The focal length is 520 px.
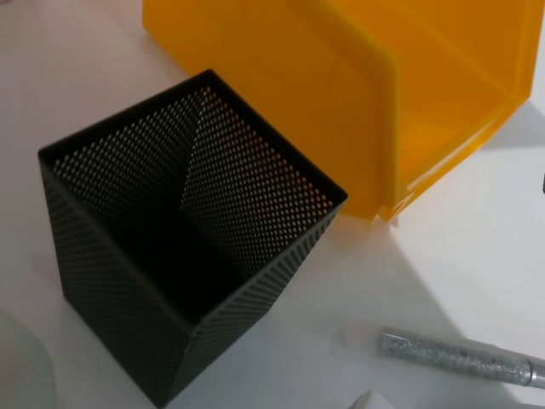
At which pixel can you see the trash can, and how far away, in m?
(341, 85), 0.232 m

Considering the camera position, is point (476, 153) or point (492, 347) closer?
point (492, 347)

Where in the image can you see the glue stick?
(460, 356)

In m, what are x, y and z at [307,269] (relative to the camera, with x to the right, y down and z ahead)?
(0.022, 0.034, 0.282)

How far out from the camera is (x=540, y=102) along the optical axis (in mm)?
410

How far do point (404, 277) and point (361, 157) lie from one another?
0.088m

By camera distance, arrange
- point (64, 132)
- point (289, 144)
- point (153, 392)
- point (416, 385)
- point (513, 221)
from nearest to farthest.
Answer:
point (289, 144) → point (153, 392) → point (416, 385) → point (64, 132) → point (513, 221)

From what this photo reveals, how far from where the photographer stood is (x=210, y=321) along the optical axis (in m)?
0.149

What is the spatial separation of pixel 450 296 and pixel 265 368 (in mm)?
117

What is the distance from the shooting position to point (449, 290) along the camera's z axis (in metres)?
0.297

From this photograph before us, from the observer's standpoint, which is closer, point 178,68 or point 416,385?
point 416,385

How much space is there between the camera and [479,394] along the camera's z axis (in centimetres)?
26.6

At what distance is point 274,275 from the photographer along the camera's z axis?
180mm

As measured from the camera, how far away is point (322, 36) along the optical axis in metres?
0.224

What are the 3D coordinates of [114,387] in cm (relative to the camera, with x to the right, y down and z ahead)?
(-6.6, 7.9, 22.8)

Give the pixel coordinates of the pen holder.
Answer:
(197, 256)

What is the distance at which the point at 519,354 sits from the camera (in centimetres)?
28.1

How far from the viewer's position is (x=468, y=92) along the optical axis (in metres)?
0.320

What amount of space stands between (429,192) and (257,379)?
0.550 feet

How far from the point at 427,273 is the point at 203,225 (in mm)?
133
